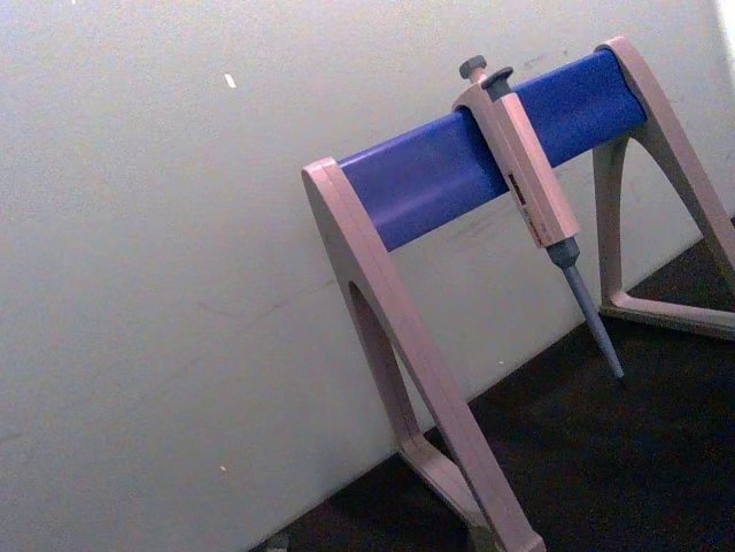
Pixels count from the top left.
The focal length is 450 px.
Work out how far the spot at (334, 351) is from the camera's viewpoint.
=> approximately 15.7 inches
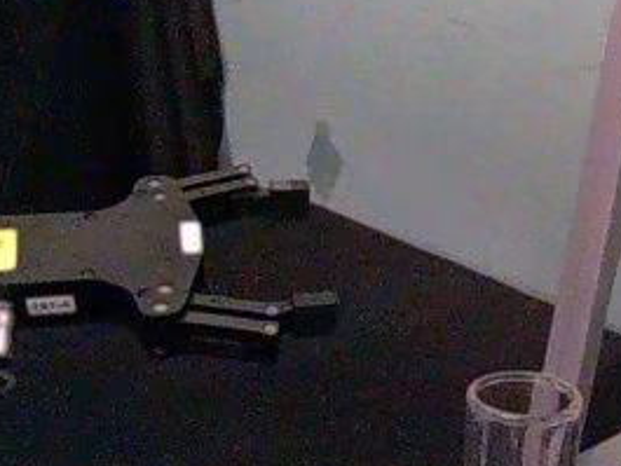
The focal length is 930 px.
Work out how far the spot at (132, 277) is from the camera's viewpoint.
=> approximately 15.0 inches
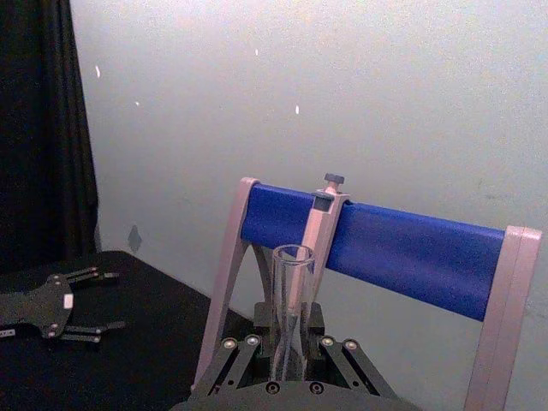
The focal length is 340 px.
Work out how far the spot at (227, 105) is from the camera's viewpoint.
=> approximately 22.4 inches
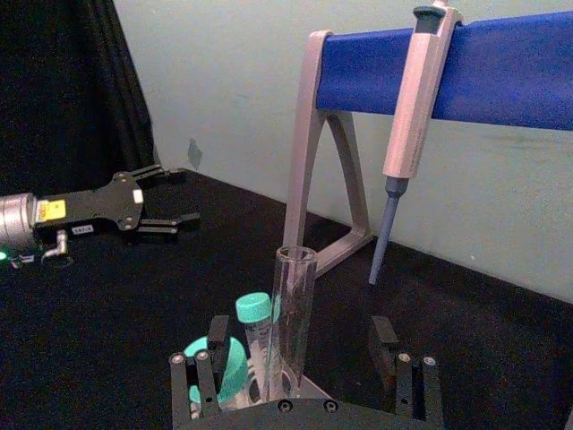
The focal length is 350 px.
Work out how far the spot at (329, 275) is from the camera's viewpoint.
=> approximately 17.4 inches
